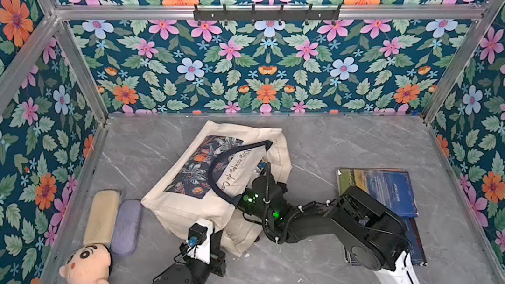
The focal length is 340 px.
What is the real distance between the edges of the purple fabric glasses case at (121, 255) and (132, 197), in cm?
16.1
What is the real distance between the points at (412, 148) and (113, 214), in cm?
95.9
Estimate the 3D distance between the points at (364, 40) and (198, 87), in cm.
55.4
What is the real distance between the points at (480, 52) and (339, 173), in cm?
54.4
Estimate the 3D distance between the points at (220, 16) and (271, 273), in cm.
69.6
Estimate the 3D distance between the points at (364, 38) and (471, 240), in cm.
64.5
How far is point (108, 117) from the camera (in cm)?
124.9
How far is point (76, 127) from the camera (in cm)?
111.6
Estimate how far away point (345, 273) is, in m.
0.879
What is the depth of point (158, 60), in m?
1.090
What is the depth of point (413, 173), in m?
1.069
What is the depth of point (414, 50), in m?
1.071
